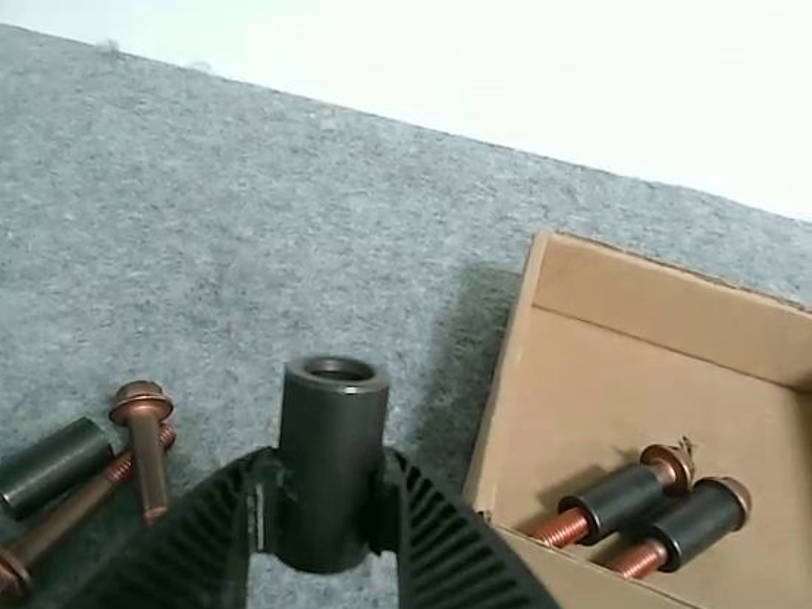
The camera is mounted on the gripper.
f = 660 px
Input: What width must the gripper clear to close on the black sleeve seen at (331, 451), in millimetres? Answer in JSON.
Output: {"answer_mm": 18}
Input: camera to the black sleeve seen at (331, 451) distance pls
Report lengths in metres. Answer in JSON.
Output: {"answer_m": 0.117}
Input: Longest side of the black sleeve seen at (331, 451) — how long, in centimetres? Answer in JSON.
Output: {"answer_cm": 4.1}
